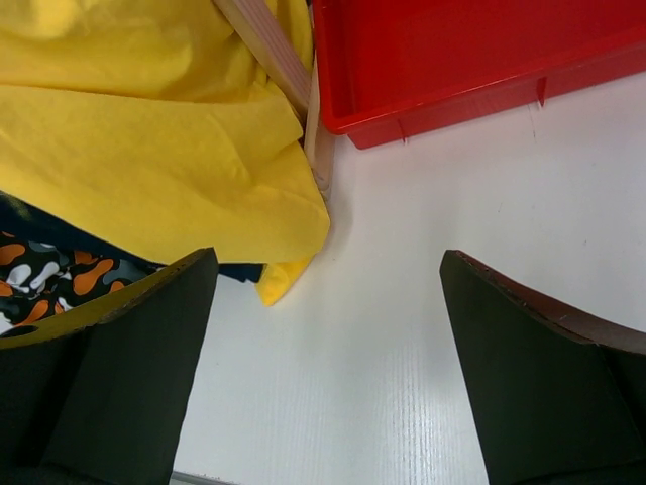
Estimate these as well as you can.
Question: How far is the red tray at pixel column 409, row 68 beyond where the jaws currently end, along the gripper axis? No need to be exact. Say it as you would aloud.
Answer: four hundred six millimetres

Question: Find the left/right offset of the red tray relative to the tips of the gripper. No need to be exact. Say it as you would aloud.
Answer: right by one hundred six millimetres

